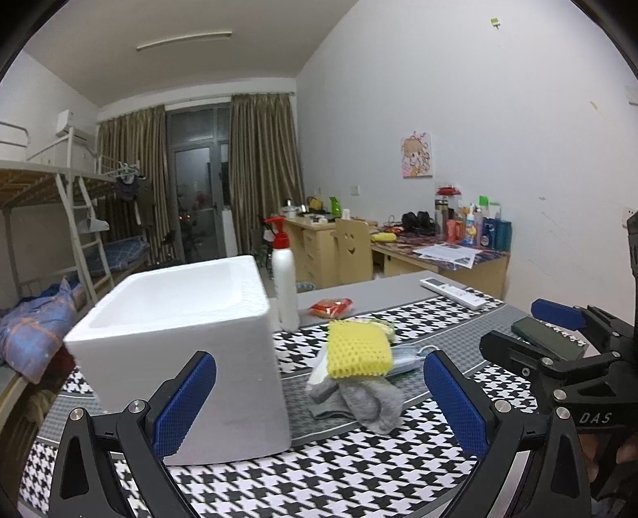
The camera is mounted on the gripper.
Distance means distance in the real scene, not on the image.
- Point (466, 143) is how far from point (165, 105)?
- 409.4 cm
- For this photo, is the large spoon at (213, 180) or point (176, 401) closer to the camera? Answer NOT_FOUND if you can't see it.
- NOT_FOUND
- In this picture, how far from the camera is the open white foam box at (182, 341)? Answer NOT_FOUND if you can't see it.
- 13.8 cm
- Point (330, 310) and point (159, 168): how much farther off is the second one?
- 255.9 cm
